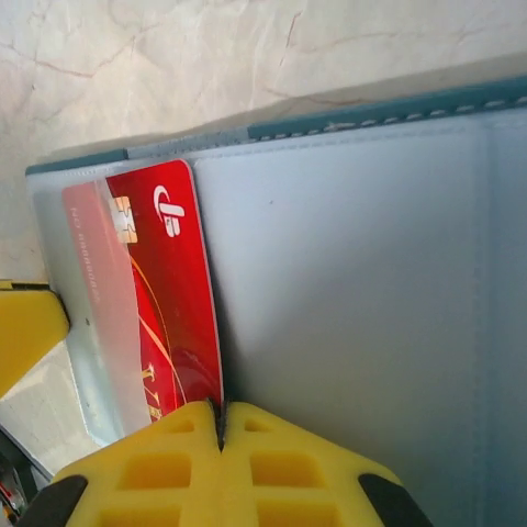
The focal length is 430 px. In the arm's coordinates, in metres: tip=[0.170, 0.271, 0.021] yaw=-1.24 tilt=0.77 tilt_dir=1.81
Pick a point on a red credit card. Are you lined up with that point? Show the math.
Red credit card: at (177, 286)
Going straight down, the gripper lands at: (249, 406)
Error right in the picture ≈ -0.018 m
Error up in the picture ≈ 0.026 m
Picture right, in the arm's axes = (cos(yaw), sin(yaw)) = (cos(-1.24), sin(-1.24)) = (0.325, -0.946)
Picture up, in the arm's axes = (-sin(yaw), cos(yaw)) = (0.946, 0.325)
Move = error right · picture right + error up · picture up = -0.018 · (0.325, -0.946) + 0.026 · (0.946, 0.325) = (0.019, 0.025) m
Goal = tip + move = (0.170, 0.271) + (0.019, 0.025) = (0.189, 0.296) m
Length of the move = √(0.019² + 0.025²) = 0.031 m
Lined up (within 0.02 m)? 0.031 ≥ 0.02, so no
